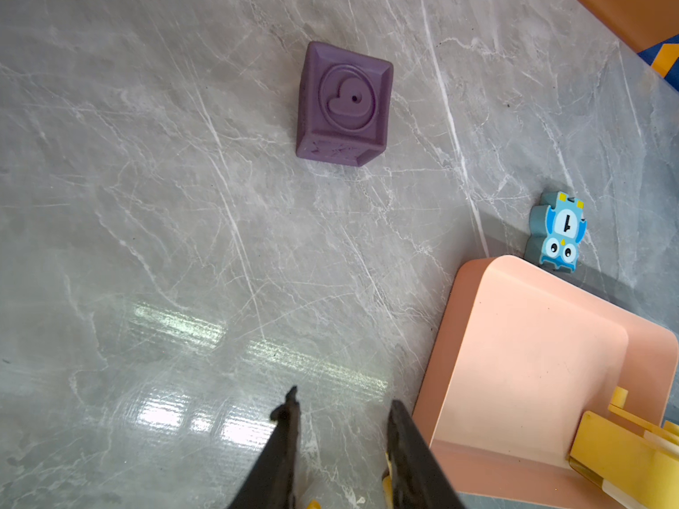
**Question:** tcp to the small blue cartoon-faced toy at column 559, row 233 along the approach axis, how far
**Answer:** 0.203 m ahead.

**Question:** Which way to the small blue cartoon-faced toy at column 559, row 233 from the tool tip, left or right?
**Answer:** Right, as far as I can tell.

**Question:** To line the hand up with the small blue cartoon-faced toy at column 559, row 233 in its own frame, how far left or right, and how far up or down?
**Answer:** Move the gripper 0.207 m to the right and 0.030 m down.

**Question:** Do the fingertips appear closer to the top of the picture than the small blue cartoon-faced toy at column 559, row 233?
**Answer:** No.

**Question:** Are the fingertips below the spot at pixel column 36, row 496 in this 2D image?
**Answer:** No.

